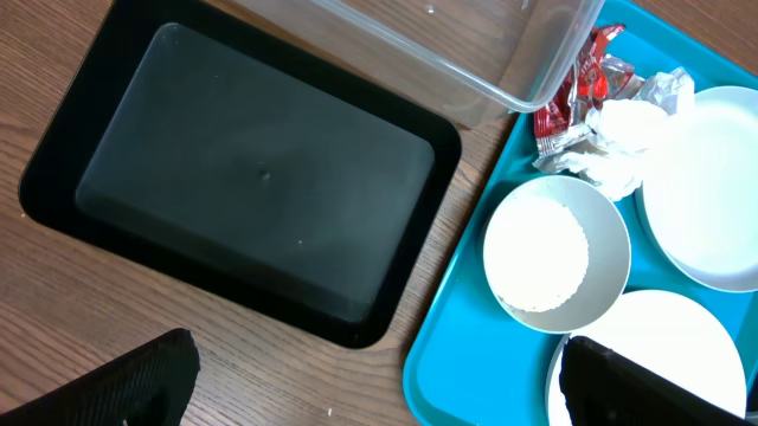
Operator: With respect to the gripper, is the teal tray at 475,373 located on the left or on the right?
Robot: Right.
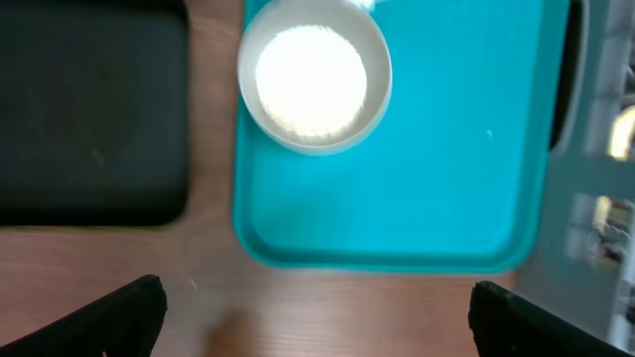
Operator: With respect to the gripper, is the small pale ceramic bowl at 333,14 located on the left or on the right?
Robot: Right.
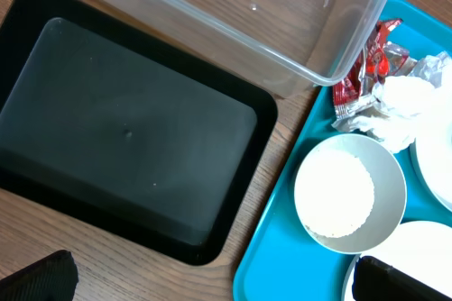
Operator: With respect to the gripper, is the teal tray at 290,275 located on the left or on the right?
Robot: Right.
